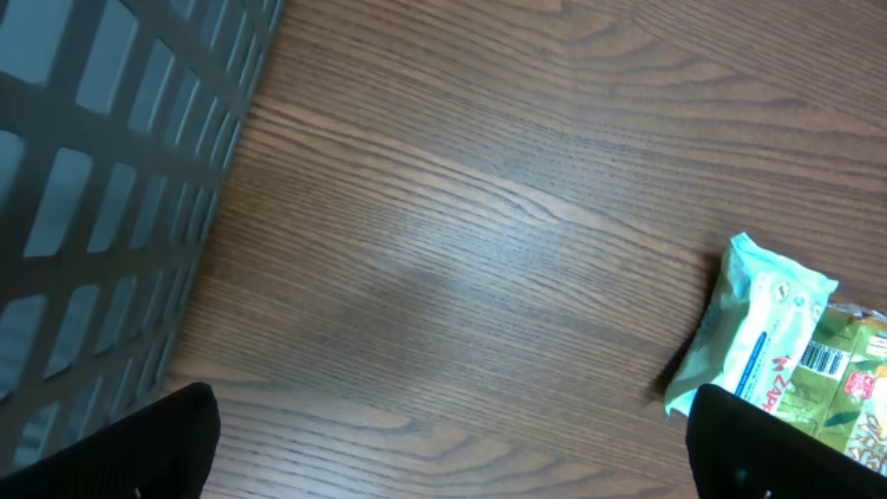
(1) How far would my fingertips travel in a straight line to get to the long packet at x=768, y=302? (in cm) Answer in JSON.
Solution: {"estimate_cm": 26.7}
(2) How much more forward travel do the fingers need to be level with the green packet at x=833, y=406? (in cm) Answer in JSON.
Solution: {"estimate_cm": 14.6}
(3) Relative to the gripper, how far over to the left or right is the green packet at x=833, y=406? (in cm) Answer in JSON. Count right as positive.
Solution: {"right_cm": 25.3}
